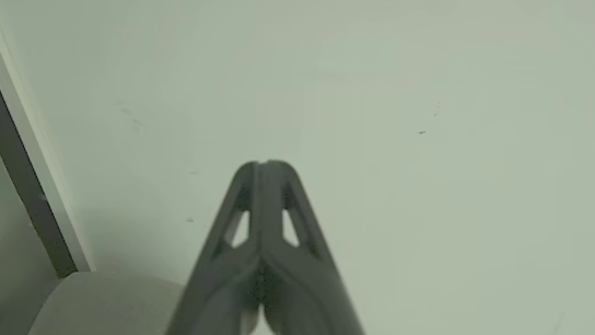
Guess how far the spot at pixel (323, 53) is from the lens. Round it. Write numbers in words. Twenty-five inches
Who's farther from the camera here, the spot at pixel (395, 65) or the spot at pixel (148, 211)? The spot at pixel (148, 211)
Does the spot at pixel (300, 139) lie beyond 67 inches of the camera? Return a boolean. False
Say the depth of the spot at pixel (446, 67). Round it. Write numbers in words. Twenty-five inches
